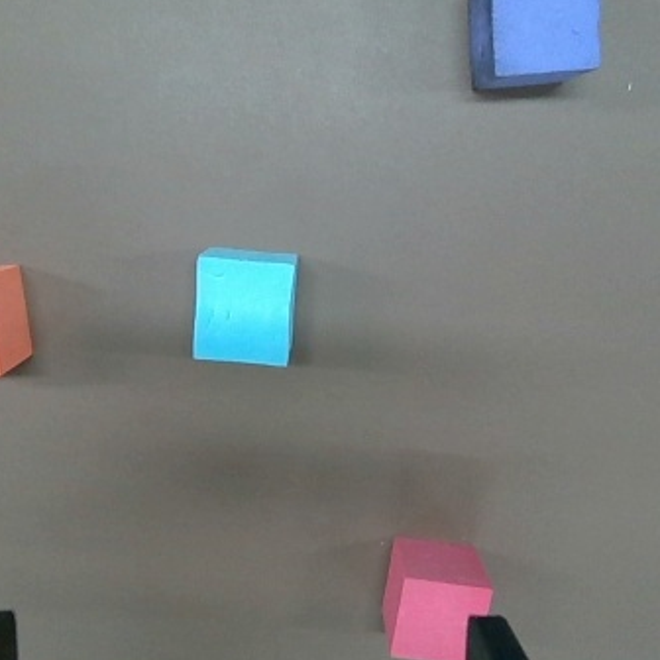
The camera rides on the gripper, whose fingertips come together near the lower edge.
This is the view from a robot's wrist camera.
> How far is it, along the gripper's heading, from the fingertips to the light-blue block near (244, 287)?
28.7 centimetres
> What left-right shift would put the TCP in line with the light-blue block near (244, 287)?
left by 1.8 centimetres
> As viewed from the wrist camera, by how much is the light-blue block near (244, 287) above or below the gripper's line?
up by 7.0 centimetres
